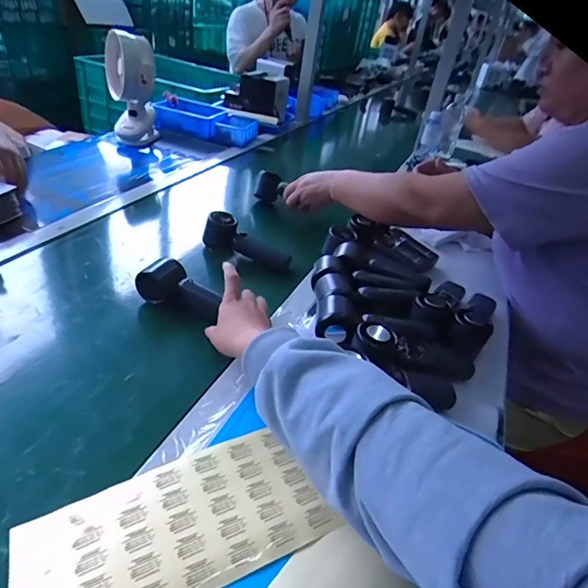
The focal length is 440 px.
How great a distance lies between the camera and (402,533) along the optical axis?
10.92 inches

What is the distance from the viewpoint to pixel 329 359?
38.8 cm

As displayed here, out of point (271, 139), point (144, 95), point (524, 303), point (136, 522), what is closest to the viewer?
point (136, 522)

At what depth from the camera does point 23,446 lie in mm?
433

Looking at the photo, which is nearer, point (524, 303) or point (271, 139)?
point (524, 303)

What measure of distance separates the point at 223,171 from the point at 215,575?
4.076 ft

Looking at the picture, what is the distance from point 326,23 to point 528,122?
1270mm

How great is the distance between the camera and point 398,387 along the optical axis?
0.355 m

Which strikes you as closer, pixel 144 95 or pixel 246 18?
pixel 144 95

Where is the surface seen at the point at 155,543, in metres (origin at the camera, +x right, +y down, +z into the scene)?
(-0.114, 0.206, 0.363)

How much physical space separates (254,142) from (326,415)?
127.1 centimetres

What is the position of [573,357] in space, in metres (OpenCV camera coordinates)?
(0.497, 0.114, 0.784)

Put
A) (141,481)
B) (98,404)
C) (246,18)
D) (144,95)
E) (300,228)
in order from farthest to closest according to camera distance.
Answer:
(246,18) > (144,95) > (300,228) > (98,404) > (141,481)

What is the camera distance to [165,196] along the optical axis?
1.324 meters

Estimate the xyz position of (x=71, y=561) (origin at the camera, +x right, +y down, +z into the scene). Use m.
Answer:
(-0.176, 0.211, 0.348)

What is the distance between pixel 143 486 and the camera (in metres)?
0.409

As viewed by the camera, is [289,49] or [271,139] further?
[289,49]

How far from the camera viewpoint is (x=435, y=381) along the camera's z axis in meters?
0.552

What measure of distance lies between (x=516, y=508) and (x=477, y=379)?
38.6 cm

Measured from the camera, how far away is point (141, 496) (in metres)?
0.398

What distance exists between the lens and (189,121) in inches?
52.04

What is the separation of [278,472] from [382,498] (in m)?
0.161

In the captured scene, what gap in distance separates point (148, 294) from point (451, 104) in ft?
4.187
